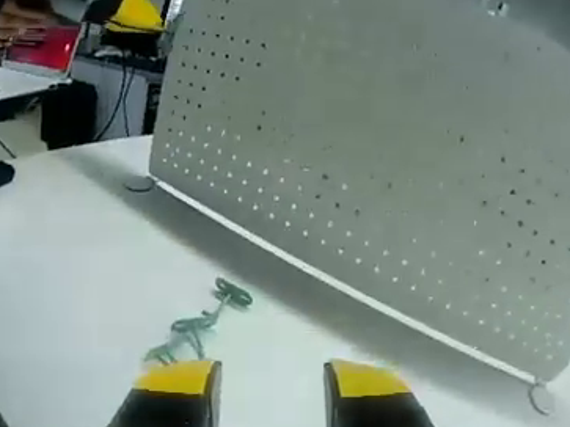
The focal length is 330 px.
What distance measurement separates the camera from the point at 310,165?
1.299 ft

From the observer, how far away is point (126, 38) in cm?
239.0

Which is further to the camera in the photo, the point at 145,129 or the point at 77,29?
the point at 145,129

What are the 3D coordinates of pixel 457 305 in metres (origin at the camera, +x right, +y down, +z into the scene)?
(0.210, 0.112, 0.354)

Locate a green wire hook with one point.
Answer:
(204, 321)

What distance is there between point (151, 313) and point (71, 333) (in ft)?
0.272

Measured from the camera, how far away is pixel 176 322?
0.278 metres

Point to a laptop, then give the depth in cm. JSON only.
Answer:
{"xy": [11, 72], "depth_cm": 57.0}

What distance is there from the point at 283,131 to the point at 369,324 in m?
0.257

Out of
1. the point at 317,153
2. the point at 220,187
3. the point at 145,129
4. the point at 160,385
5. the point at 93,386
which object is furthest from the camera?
the point at 145,129

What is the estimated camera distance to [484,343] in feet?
1.138

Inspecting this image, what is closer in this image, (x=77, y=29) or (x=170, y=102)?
(x=170, y=102)

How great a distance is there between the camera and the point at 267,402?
0.245 m

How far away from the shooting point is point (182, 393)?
0.273 feet

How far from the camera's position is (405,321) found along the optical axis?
394mm

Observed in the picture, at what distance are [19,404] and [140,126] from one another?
2.298 meters

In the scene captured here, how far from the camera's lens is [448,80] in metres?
0.296

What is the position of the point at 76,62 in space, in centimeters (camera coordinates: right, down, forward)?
(-177.2, -129.7, 221.0)

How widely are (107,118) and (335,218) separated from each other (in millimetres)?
2420
